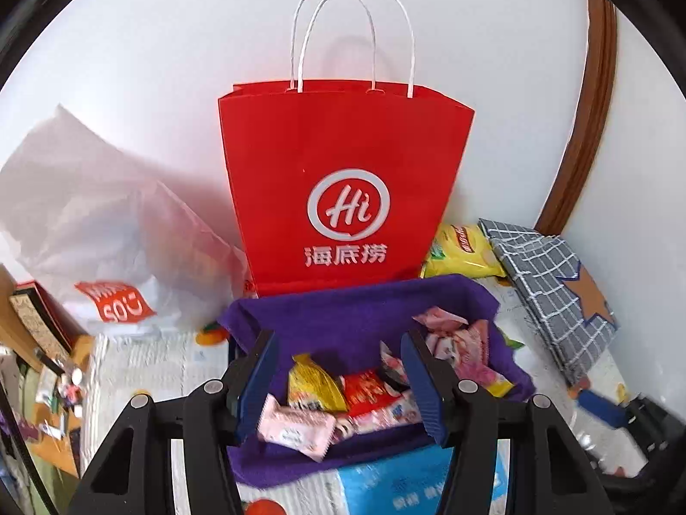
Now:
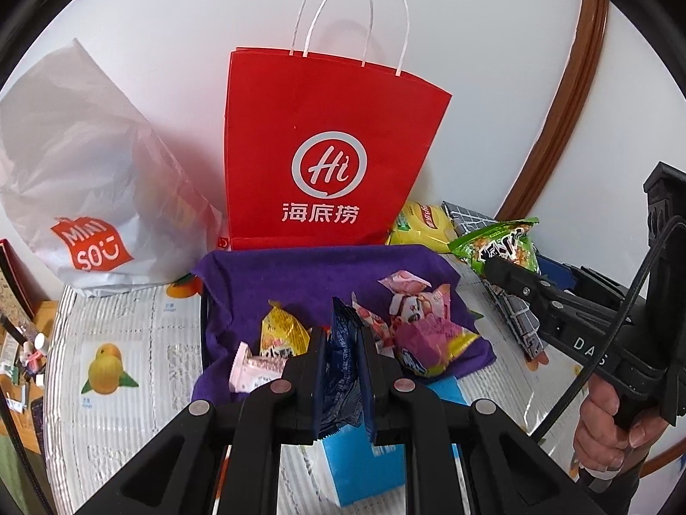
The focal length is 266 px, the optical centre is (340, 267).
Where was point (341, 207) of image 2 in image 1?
[367, 247]
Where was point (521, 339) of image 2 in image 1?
[563, 366]
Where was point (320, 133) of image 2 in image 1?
[333, 174]
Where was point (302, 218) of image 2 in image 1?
[327, 261]
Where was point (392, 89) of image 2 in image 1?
[405, 114]
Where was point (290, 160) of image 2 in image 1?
[305, 205]
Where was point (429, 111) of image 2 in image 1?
[451, 132]
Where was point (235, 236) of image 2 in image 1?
[260, 283]
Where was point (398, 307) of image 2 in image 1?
[432, 348]
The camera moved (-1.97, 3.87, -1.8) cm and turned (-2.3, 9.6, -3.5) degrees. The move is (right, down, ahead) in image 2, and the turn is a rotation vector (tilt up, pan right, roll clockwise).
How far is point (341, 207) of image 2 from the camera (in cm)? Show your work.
In image 1: (367, 247)
Lens distortion: small
With the camera's turn undone = (367, 247) rotated by (2.3, -9.6, 3.5) degrees = (324, 237)
Parallax in y = 237 − 207 = 30 px
Pixels from centre = 237 − 267 = -30 px
Depth = (focal length × move down − pixels from centre × move ahead) / parallax = (266 × 3.87 − (-30) × (-1.8)) / 30 = (1029.42 − 54) / 30 = 975.42 / 30 = 32.5 cm
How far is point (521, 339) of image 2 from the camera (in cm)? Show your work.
In image 1: (563, 366)
Lens distortion: too large to triangulate
Depth ≈ 36.0 cm
